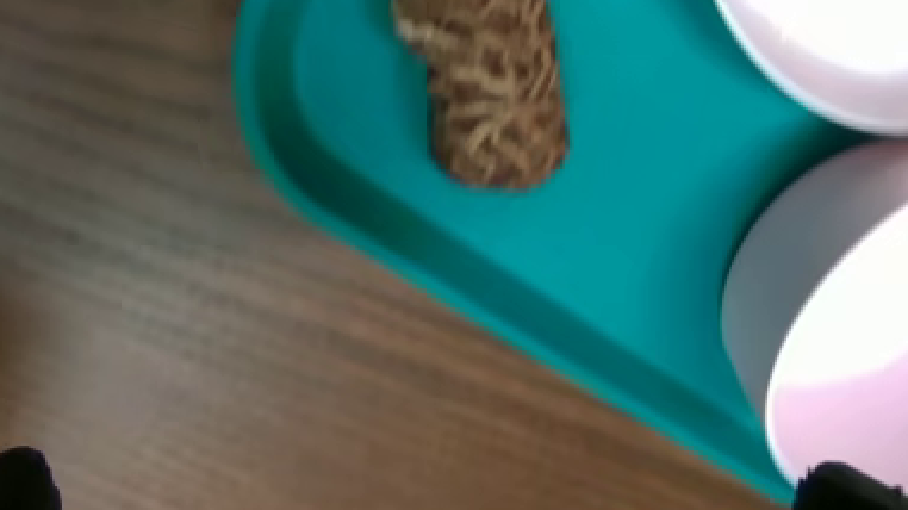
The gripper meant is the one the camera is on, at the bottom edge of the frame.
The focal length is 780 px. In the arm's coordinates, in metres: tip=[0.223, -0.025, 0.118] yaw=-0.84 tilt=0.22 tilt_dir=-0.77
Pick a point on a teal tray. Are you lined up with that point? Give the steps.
Teal tray: pixel (582, 263)
Where the gripper would land: (322, 151)
Error right in the picture ≈ 0.079 m
Error up in the picture ≈ -0.044 m
Picture right, in the arm's axes = (cos(yaw), sin(yaw)) = (cos(-0.84), sin(-0.84)) = (0.667, -0.745)
Picture up, in the arm's axes = (-sin(yaw), cos(yaw)) = (0.745, 0.667)
Move = error right × picture right + error up × picture up = 0.079 × (0.667, -0.745) + (-0.044) × (0.745, 0.667) = (0.020, -0.088) m
Goal = tip + move = (0.223, -0.025) + (0.020, -0.088) = (0.243, -0.113) m
Length of the move = √(0.020² + (-0.088)²) = 0.090 m
Lined up (within 0.02 m)? 0.090 ≥ 0.02, so no
